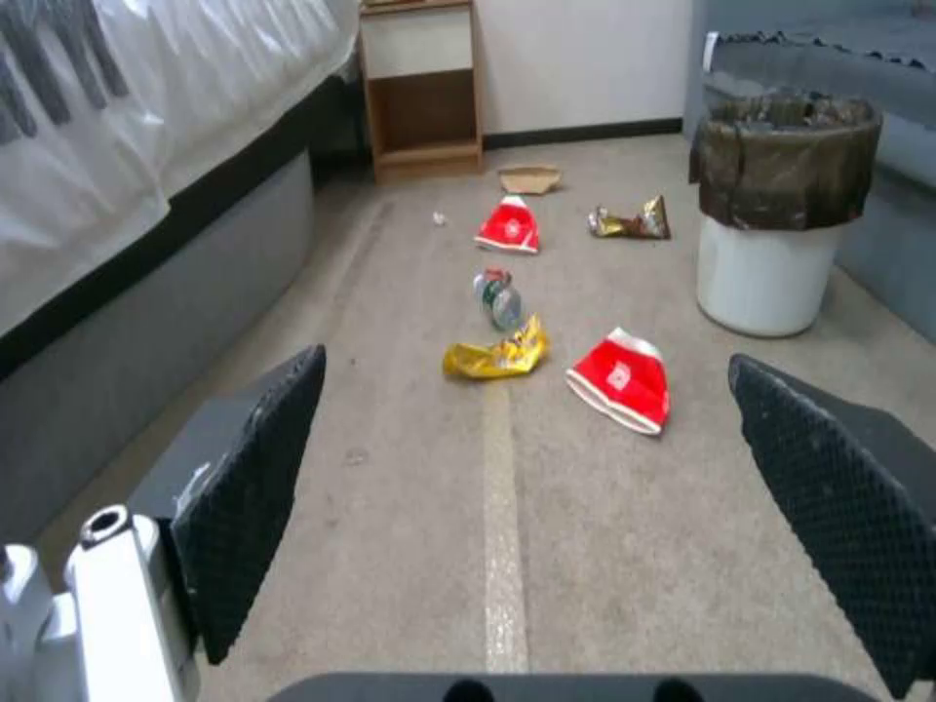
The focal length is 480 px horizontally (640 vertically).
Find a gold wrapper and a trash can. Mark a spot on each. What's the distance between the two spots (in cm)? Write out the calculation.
Gold wrapper: at (515, 357), depth ≈ 78.4 cm
Trash can: at (781, 164), depth ≈ 68.5 cm
Offset across the image ≈ 43.1 cm
Depth offset = 78.4 − 68.5 = 9.9 cm
Distance = √(offset across the image² + depth offset²) = √(43.1² + 9.9²) = 44.2 cm
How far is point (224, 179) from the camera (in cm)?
88.7
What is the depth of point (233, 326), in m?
0.940
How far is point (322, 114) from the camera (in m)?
1.367
